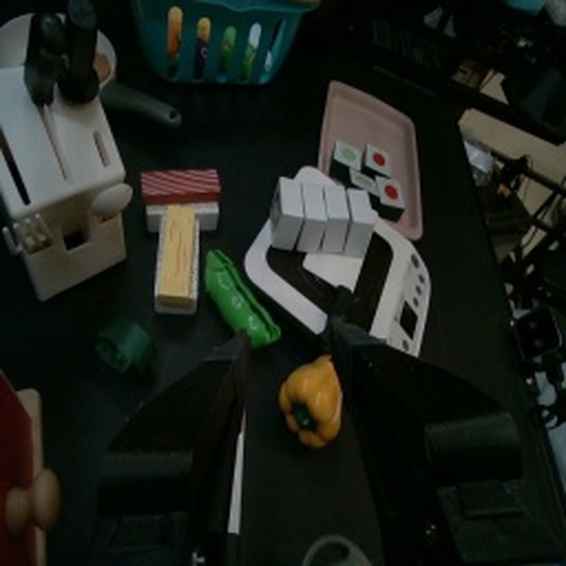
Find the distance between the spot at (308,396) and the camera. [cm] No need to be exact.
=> Along the camera's viewing axis, the spot at (308,396) is 27 cm out.
